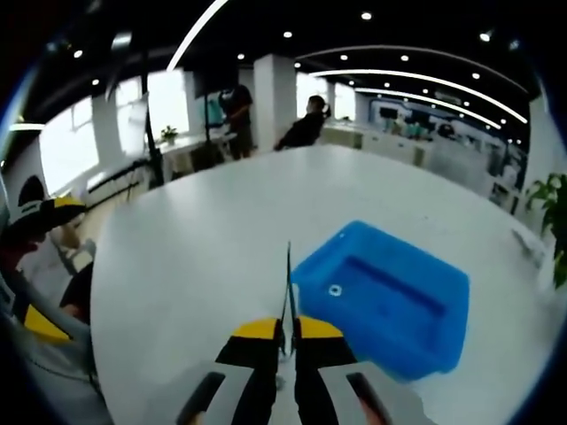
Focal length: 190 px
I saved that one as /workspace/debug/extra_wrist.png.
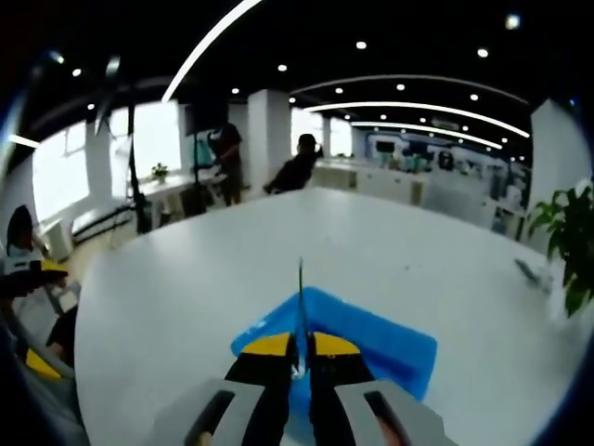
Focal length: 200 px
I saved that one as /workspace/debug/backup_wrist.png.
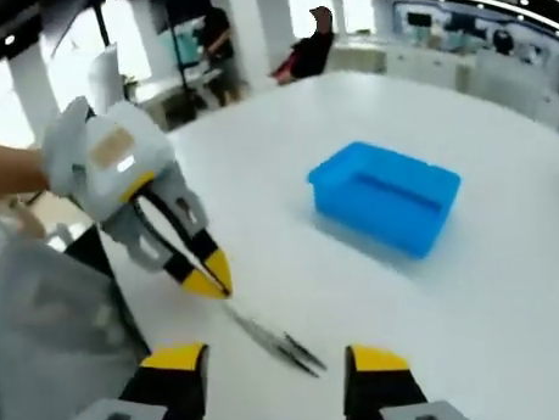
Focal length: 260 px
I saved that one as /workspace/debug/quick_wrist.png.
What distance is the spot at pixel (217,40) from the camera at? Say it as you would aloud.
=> two hundred twelve centimetres
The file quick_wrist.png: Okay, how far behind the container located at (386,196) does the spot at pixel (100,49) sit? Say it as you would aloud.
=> two hundred forty-two centimetres
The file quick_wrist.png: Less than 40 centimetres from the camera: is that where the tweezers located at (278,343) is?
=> yes
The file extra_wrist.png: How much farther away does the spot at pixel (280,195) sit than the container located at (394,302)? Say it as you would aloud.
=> twenty-four centimetres
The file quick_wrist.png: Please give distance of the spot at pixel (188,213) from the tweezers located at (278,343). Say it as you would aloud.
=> fourteen centimetres
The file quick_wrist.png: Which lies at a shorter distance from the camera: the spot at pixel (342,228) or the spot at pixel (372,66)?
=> the spot at pixel (342,228)
